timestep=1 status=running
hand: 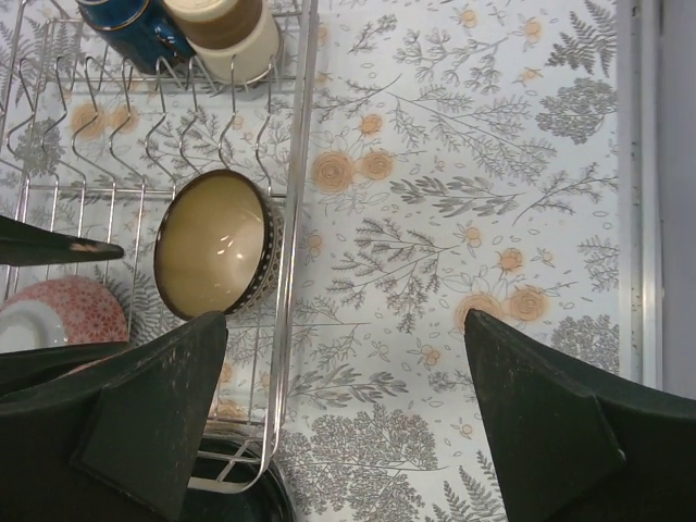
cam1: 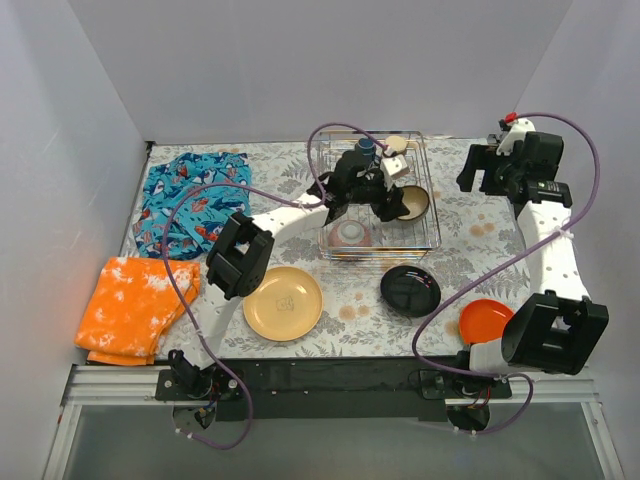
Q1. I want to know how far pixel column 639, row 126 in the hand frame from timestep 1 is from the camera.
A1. 0.364 metres, roughly.

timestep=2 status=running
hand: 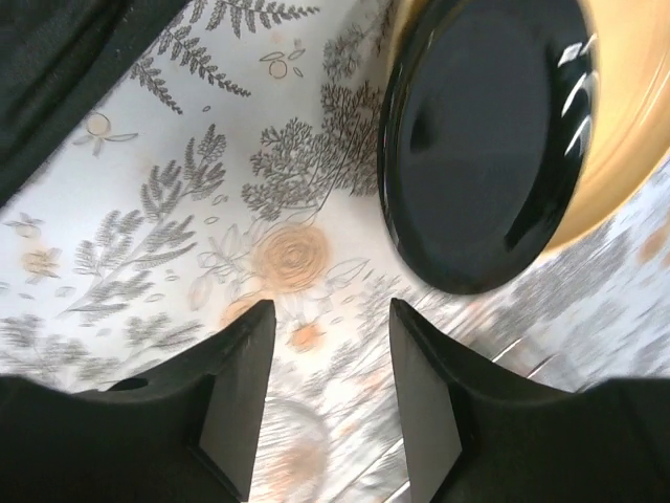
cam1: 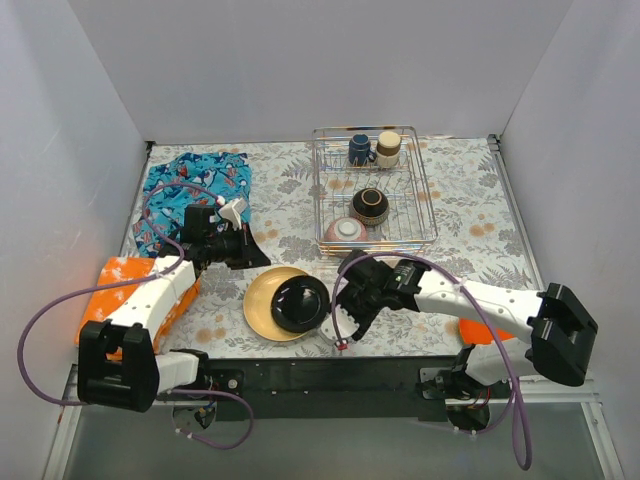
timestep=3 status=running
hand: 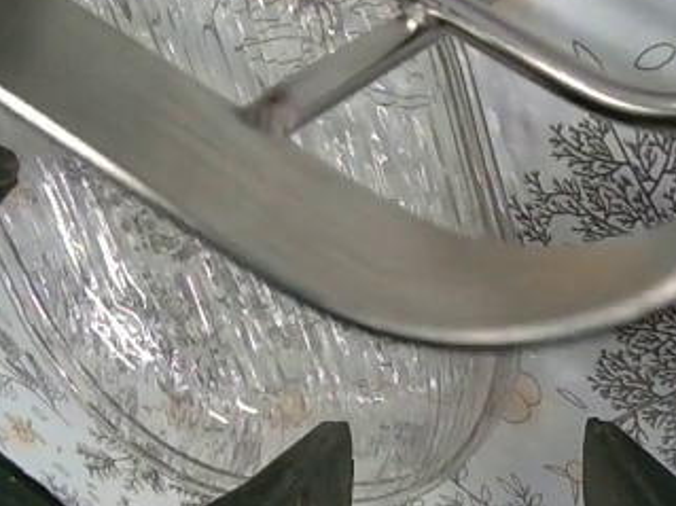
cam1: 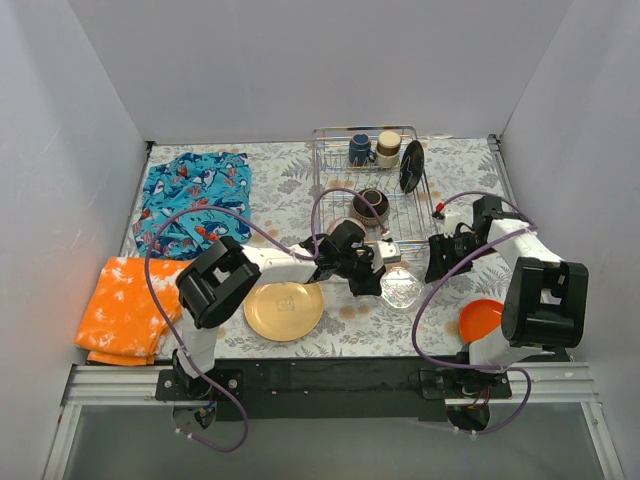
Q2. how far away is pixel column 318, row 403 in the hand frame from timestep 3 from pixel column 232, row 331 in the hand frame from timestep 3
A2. Just about 0.030 metres.

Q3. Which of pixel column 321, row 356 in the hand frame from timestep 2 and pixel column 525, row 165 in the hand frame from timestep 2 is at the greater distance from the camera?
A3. pixel column 321, row 356 in the hand frame from timestep 2

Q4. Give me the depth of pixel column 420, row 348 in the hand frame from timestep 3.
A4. I'd estimate 0.193 metres.

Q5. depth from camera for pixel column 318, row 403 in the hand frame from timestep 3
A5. Looks like 0.220 metres.

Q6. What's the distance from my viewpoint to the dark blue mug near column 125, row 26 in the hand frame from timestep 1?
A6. I'd say 0.336 metres.

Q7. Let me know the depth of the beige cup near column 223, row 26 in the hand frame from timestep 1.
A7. It's 0.318 metres away.

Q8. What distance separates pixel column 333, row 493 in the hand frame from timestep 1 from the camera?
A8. Roughly 0.361 metres.

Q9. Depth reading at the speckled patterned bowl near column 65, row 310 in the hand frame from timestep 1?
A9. 0.340 metres, roughly.

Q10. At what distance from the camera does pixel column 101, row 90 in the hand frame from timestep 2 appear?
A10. Somewhere near 0.149 metres.

